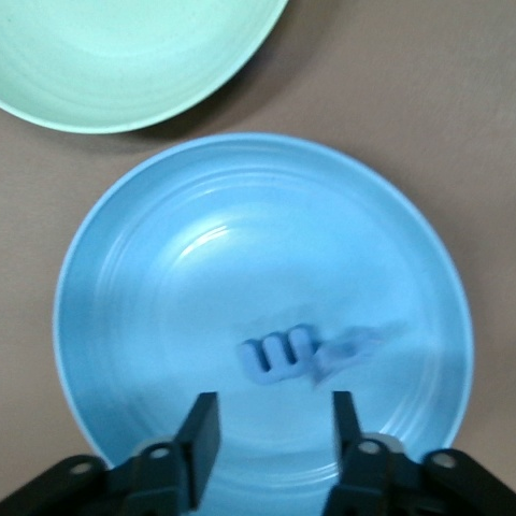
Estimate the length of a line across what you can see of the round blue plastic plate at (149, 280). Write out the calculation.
Real span: about 19.3 cm
Edge pixels: (54, 324), (471, 324)
Apparent span = 471 - 54 = 417 px
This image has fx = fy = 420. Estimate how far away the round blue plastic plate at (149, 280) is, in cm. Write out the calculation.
Distance = focal length * real span / apparent span = 420 * 19.3 / 417 = 19.4 cm
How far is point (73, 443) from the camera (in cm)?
24.5
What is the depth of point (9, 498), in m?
0.096
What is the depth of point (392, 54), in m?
0.191
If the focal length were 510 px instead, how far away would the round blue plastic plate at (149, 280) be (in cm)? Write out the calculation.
Distance = focal length * real span / apparent span = 510 * 19.3 / 417 = 23.6 cm
